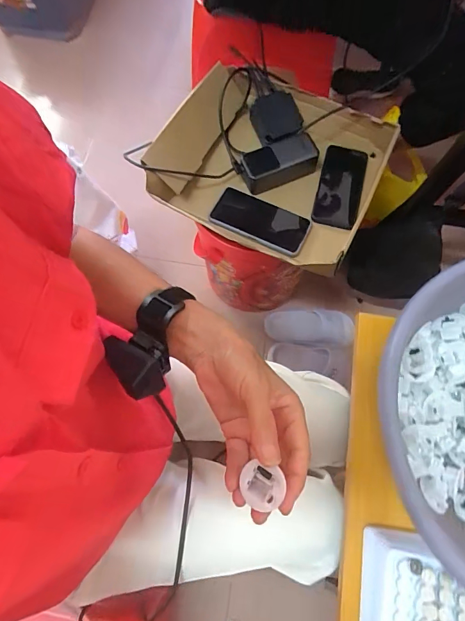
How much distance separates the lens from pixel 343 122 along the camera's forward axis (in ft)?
2.075

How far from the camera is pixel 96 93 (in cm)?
153.7

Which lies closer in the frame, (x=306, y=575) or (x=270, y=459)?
(x=270, y=459)

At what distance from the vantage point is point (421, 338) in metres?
0.350

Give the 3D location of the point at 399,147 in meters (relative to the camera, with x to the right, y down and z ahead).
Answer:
(0.360, -0.352, 0.752)

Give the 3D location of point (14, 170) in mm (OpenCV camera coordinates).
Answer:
(-124, -81, 220)

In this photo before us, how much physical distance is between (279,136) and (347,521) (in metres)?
0.573

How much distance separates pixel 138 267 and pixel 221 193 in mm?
334

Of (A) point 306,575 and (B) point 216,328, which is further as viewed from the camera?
(A) point 306,575

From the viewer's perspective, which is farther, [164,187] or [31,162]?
[164,187]

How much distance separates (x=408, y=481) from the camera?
10.73 inches

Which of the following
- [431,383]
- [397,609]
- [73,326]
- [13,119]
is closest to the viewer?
[13,119]

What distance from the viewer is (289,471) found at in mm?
258

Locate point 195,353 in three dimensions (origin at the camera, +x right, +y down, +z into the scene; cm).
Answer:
(-2.9, 3.5, 30.9)

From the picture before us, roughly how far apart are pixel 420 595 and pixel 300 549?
0.142m

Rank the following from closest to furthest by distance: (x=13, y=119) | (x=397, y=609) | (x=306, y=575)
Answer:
(x=13, y=119), (x=397, y=609), (x=306, y=575)

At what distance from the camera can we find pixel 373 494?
40.1 cm

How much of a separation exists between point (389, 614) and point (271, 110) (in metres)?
0.685

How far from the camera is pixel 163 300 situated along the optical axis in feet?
1.060

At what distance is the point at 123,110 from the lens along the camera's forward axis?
5.001 ft

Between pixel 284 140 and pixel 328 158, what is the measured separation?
630 mm

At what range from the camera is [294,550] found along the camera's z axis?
40.2 centimetres

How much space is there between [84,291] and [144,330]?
0.247 ft
